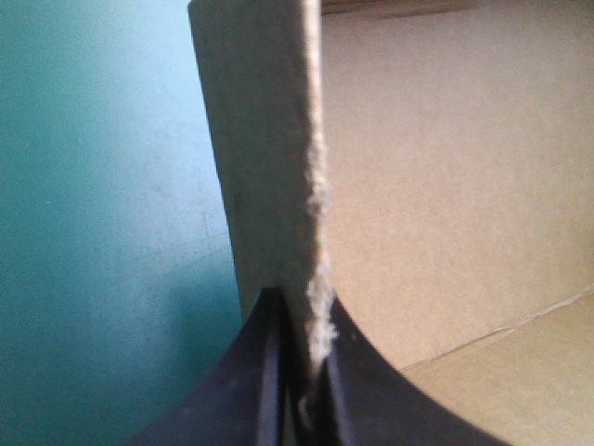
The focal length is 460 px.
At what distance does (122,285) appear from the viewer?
33.1 centimetres

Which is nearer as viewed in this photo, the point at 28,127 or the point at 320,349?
the point at 320,349

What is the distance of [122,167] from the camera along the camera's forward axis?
1.186 ft

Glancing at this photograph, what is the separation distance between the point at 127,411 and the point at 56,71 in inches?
10.48

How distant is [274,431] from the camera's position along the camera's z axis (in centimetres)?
6.3

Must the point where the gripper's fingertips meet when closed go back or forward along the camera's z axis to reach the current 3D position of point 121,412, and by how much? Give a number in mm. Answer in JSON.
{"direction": "forward", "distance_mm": 186}

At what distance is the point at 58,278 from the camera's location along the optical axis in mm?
321

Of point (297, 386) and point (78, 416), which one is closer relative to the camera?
point (297, 386)

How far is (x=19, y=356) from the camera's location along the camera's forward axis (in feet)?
0.98

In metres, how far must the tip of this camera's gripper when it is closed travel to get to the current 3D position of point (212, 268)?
0.24

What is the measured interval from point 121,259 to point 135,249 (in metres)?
0.01

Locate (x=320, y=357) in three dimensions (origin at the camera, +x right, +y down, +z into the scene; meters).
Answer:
(0.005, 0.029, 0.086)

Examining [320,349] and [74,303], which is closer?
[320,349]

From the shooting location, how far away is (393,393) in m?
0.07

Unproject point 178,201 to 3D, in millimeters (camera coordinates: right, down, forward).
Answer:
(-91, 1, 365)

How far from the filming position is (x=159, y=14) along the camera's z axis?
0.42 m

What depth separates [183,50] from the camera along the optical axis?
416mm

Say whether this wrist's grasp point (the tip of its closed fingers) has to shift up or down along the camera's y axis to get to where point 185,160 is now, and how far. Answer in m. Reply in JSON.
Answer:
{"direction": "up", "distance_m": 0.064}

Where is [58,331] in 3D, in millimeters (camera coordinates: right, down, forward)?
(-157, 88, 311)

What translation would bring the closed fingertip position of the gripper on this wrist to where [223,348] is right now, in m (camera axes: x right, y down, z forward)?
(-0.053, 0.078, 0.218)

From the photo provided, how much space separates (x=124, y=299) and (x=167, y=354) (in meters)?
0.05

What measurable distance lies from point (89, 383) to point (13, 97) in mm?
222

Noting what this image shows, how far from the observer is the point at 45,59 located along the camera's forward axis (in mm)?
376

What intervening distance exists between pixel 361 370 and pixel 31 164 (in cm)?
33.9
